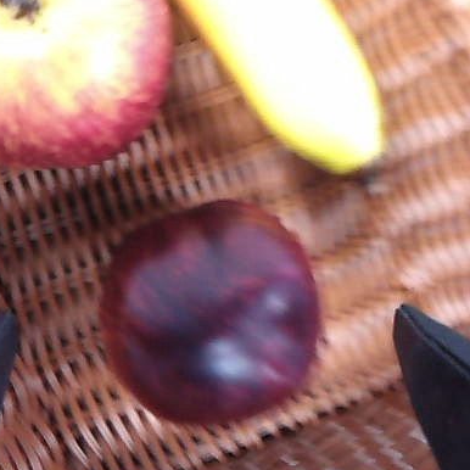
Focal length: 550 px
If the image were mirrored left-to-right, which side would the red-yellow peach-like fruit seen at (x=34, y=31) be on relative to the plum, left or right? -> right
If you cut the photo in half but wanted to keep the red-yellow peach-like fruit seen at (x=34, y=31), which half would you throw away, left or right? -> right
